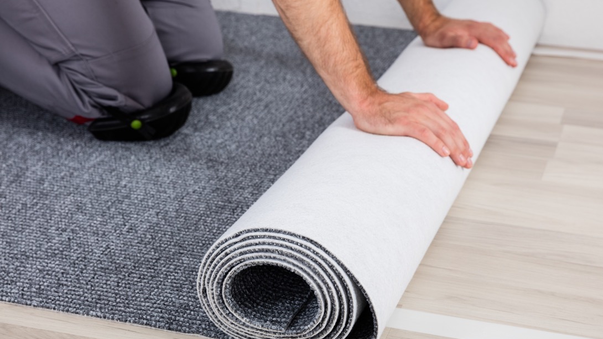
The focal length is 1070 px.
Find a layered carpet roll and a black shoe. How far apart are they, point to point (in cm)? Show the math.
Layered carpet roll: at (362, 202), depth ≈ 148.5 cm
Black shoe: at (146, 119), depth ≈ 198.8 cm
Difference across the image ≈ 41.3 cm
Depth difference = 198.8 - 148.5 = 50.3 cm
Total distance = sqrt(difference across the image^2 + depth difference^2) = sqrt(41.3^2 + 50.3^2) = 65.1 cm
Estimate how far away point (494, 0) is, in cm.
210.8
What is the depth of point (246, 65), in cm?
229.9
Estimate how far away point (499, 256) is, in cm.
165.6
